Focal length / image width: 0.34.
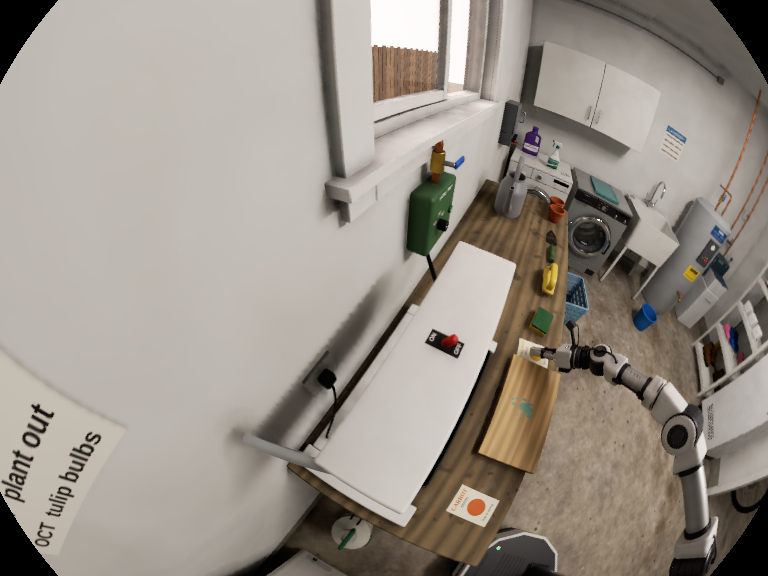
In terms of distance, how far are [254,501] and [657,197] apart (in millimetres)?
3684

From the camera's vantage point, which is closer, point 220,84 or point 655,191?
point 220,84

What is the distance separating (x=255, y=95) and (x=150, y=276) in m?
0.175

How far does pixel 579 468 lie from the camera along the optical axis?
3.550 feet

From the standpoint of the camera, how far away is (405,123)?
471mm

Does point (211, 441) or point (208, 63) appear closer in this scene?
point (208, 63)

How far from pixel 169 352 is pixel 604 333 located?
2.675 metres

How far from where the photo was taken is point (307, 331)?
408 mm

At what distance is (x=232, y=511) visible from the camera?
363mm

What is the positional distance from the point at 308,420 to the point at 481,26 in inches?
56.04

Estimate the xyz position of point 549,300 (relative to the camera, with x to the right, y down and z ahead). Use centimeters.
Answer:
(63.2, 4.8, 86.3)

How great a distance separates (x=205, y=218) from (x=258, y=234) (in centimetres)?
6.7

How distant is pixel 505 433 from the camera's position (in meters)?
0.563

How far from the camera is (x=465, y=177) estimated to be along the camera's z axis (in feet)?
3.115

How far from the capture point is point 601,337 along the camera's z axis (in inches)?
67.00

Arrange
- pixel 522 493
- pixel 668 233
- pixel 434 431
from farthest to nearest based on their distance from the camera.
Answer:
pixel 668 233 → pixel 522 493 → pixel 434 431

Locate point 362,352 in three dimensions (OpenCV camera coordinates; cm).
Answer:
(-5.8, 17.5, 69.6)

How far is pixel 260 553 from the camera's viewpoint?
62.6cm

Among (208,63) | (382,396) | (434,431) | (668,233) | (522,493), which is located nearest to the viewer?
(208,63)

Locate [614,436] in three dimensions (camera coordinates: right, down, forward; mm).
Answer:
(1684, 1085, 1159)

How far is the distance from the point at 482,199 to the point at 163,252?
1.428 m

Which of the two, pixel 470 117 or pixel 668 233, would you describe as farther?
pixel 668 233

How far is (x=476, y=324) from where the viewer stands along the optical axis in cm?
36.3
